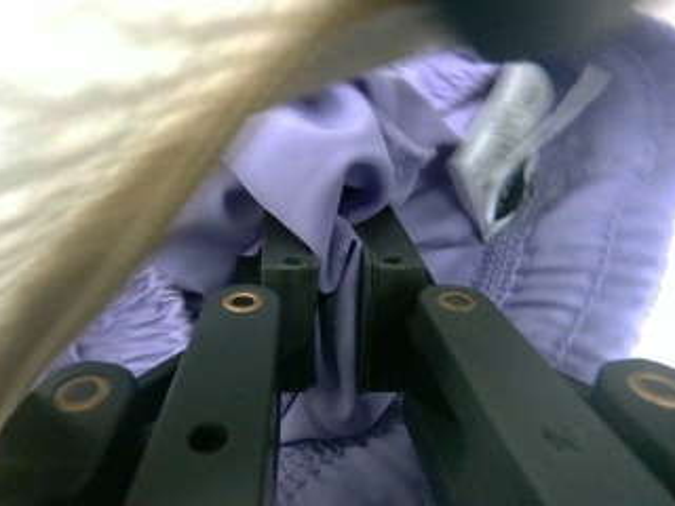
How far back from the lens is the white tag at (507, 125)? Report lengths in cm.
12.0 cm.
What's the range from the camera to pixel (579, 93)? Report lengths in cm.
12.7 cm.
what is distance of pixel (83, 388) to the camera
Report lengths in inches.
2.1 in.
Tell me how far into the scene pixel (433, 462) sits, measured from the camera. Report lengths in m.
0.065 m.
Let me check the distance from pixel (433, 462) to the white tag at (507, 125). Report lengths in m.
0.088 m.
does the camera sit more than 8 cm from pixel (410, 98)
Yes.
